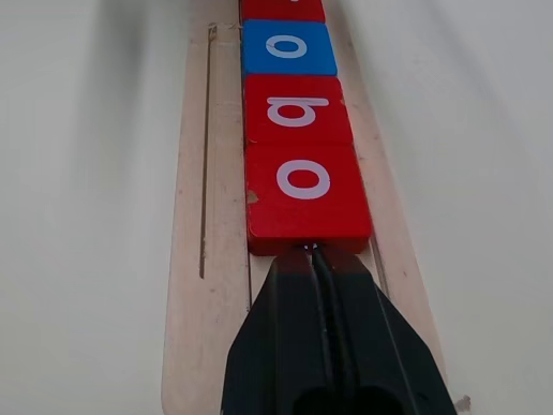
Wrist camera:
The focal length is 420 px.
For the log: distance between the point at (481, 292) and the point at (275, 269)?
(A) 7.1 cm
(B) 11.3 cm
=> A
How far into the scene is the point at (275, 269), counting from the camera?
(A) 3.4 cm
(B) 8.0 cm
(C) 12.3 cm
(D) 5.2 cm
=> B
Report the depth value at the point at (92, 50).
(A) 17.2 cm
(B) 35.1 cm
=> A
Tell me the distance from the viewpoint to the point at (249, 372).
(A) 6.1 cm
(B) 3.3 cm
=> A
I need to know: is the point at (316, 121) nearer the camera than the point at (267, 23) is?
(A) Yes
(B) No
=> A
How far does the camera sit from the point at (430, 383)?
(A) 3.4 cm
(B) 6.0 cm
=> B
